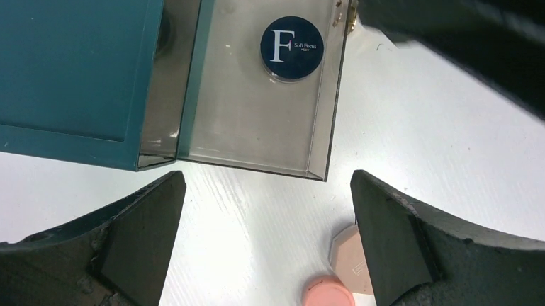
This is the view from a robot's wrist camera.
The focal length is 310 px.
**which way to nudge the arm for the pink round disc located at [329, 288], left or right**
right

**How far does the camera sit from the pink round disc located at [329, 288] in millimeters? Just the number.**
316

